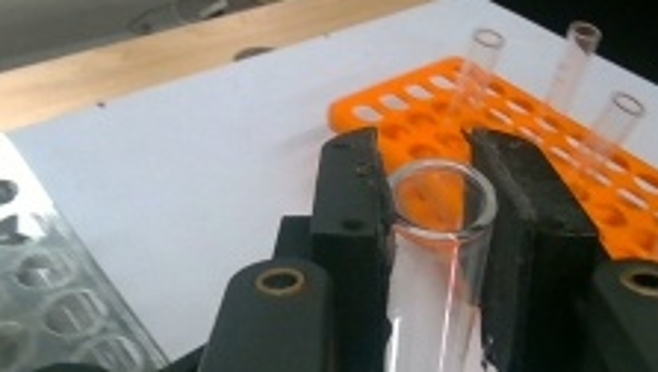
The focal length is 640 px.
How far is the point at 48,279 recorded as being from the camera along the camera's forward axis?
0.221 meters

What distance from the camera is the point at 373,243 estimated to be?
0.078 m

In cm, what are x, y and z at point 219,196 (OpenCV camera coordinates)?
(-6.2, 0.6, 37.2)

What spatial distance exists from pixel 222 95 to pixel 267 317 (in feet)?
1.300

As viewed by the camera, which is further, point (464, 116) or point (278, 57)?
point (278, 57)

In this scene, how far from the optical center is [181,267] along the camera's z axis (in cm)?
32.8

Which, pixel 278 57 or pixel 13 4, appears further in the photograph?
pixel 13 4

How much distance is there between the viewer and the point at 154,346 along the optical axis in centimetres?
20.5

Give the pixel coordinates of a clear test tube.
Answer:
(432, 338)

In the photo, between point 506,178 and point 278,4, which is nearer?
point 506,178

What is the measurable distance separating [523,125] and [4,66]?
164.6 centimetres

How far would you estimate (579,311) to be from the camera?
0.077 metres

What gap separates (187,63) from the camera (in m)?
0.520

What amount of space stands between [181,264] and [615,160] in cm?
24.7

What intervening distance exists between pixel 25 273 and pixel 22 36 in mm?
1816

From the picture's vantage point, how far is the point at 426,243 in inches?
3.08

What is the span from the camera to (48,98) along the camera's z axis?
0.462m

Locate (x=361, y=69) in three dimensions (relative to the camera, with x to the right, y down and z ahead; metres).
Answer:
(0.026, -0.091, 0.500)
